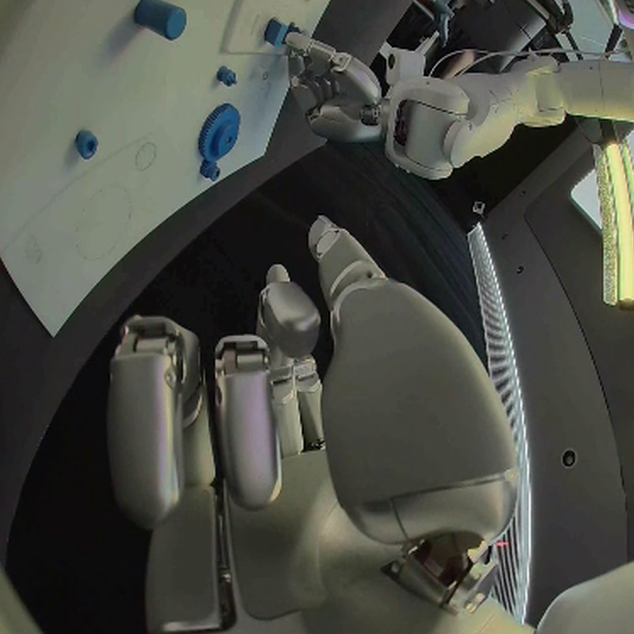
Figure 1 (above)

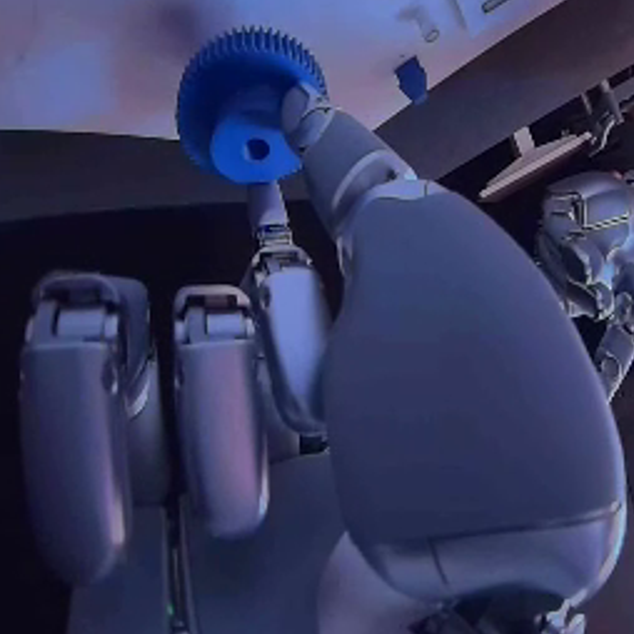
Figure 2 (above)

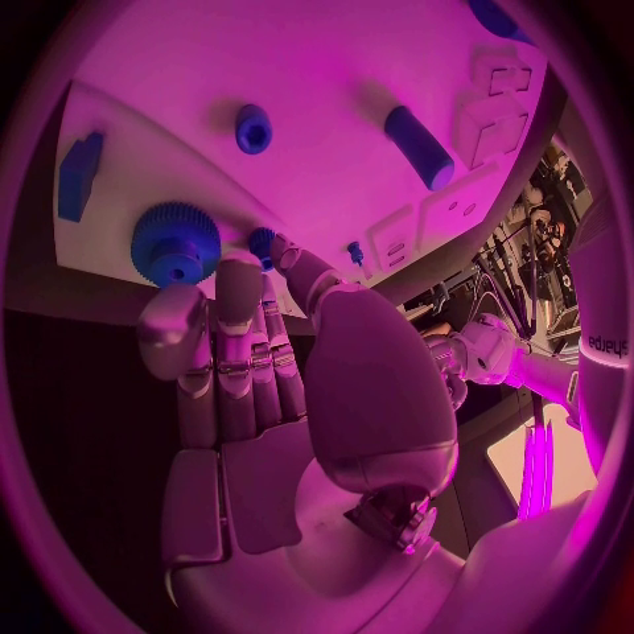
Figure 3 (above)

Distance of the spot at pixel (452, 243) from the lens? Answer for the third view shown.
It's about 0.3 m away.
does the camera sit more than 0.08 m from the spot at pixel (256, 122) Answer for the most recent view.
Nope
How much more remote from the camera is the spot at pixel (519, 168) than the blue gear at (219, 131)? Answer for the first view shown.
Close to 1.5 m.
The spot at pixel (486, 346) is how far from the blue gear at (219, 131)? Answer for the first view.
The distance is about 1.9 m.
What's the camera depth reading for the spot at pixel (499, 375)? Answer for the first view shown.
Somewhere near 1.2 m.
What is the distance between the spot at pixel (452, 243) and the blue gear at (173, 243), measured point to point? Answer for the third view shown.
About 0.4 m.
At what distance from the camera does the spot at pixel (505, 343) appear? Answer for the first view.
Around 1.3 m.
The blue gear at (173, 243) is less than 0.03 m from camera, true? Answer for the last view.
Nope
